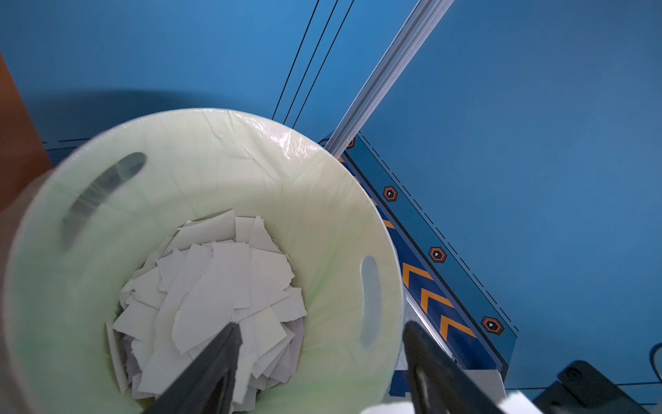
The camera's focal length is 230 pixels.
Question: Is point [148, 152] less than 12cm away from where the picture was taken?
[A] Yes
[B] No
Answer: [B] No

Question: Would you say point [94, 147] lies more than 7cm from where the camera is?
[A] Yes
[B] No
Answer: [A] Yes

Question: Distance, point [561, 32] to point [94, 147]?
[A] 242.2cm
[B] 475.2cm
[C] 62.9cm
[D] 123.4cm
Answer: [C] 62.9cm

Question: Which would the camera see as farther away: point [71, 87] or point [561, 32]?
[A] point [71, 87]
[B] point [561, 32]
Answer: [B] point [561, 32]

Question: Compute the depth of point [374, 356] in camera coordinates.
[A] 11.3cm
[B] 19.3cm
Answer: [B] 19.3cm

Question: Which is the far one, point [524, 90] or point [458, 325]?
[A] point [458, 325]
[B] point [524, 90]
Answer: [A] point [458, 325]

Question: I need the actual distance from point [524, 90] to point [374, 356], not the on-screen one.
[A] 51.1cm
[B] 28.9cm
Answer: [A] 51.1cm

